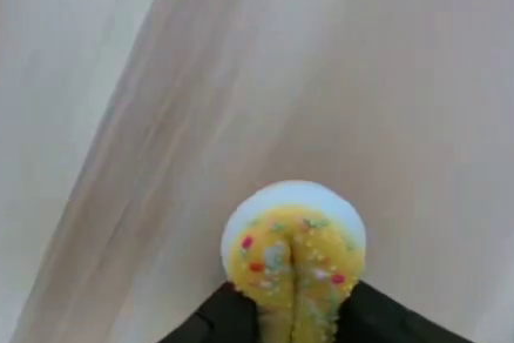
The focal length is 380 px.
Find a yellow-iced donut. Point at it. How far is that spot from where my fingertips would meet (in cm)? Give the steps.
Where the fingertips would meet: at (284, 274), depth: about 11.0 cm
Yellow-iced donut: at (295, 237), depth: about 7.9 cm
Ahead = object depth - fingertip depth = 7.9 - 11.0 = -3.1 cm
Right of the fingertips: about -0.1 cm
Down from the fingertips: about -1.3 cm
Total distance = sqrt(ahead^2 + right^2 + down^2) = sqrt((-3.1)^2 + (-0.1)^2 + (-1.3)^2) = 3.4 cm
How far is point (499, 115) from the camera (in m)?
0.135
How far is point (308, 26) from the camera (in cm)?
11.8
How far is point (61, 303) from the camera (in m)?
0.119
